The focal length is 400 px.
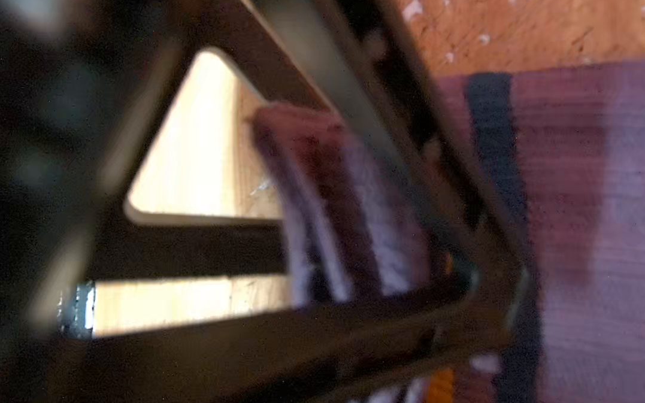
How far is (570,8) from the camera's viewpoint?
0.264ft

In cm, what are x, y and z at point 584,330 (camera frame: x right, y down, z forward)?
(5.5, 2.5, 8.1)

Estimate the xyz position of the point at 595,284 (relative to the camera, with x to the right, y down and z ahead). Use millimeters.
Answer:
(57, 16, 79)

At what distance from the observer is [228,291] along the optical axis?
13.7cm

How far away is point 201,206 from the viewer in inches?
5.59

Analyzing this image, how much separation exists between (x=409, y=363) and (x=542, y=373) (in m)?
0.049

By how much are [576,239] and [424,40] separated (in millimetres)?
57

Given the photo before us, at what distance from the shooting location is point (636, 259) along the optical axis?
7.5cm

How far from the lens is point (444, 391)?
9.6cm

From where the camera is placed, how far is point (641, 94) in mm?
74

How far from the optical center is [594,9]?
0.256ft

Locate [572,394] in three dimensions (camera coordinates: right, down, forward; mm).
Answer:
(52, 38, 83)

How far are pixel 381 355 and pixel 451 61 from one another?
7.1 centimetres

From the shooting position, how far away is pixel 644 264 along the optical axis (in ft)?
0.243

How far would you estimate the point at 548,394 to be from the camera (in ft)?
0.279
